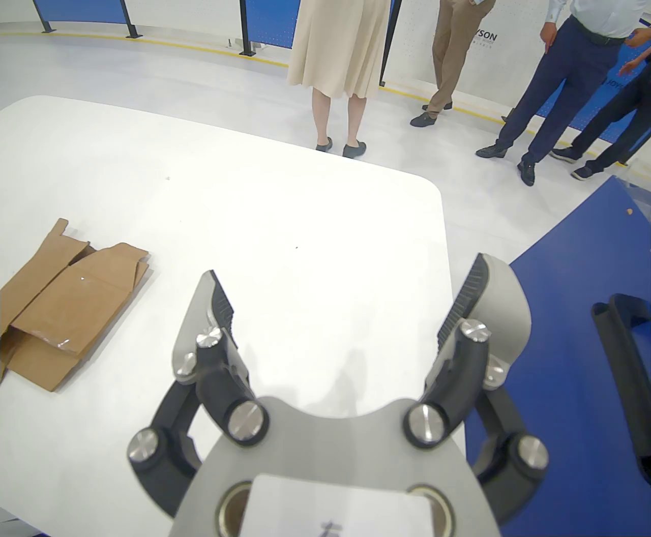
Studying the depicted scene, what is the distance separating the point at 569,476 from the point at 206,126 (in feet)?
2.317

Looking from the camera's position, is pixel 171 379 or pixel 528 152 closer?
pixel 171 379

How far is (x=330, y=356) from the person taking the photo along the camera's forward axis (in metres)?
0.270

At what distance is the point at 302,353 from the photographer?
0.876 feet

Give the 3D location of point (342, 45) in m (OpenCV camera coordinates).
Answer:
(0.047, -0.972, 1.093)

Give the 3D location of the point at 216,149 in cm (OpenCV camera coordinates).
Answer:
(-22.0, -20.6, 46.0)

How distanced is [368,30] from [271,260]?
1.283 metres

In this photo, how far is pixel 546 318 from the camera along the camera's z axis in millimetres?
240

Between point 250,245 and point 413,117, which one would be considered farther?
point 413,117

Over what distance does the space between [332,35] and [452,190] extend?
43.04 inches

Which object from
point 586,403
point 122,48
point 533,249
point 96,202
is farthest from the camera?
point 122,48

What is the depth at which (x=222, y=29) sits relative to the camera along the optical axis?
8.054 feet

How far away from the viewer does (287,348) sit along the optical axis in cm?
26.8

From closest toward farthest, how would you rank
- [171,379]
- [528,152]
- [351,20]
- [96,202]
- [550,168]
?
1. [171,379]
2. [96,202]
3. [351,20]
4. [528,152]
5. [550,168]

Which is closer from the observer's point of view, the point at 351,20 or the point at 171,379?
the point at 171,379

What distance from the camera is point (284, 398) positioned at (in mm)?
238

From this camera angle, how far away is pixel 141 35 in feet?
8.345

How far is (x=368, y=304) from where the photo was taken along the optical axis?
31.5 cm

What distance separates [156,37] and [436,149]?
3.350m

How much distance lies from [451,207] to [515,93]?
1.866m

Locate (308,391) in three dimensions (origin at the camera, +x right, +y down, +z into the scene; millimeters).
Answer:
(-23, 137, 246)

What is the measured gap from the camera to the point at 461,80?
231.8 centimetres

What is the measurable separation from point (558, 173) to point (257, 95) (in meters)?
2.573
